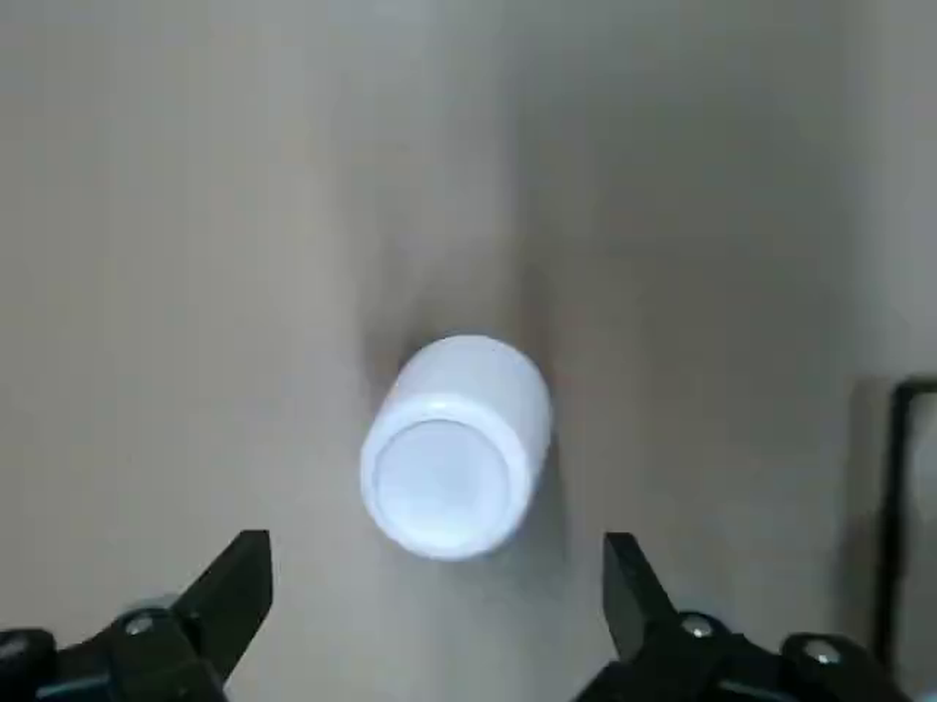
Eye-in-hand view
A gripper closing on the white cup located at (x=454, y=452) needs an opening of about 5.7 cm.
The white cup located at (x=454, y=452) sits 18.0 cm from the camera.
